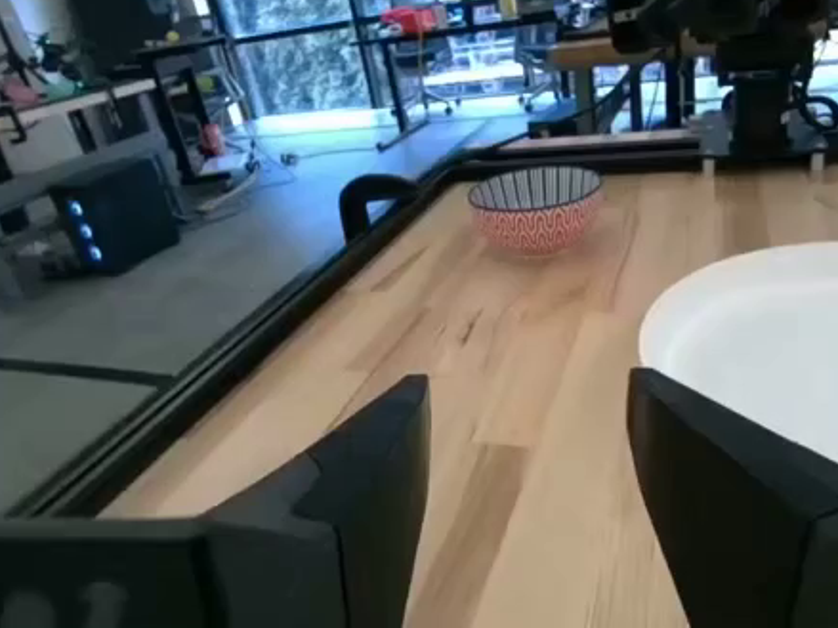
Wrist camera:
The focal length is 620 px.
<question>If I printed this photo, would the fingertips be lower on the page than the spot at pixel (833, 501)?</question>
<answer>No</answer>
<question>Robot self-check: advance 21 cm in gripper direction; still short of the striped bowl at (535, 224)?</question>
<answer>Yes</answer>
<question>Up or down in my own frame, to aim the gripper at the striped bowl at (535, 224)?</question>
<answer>Down</answer>
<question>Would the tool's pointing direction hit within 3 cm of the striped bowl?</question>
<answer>No</answer>
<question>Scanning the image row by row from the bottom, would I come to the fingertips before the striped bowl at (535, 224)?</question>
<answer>Yes</answer>
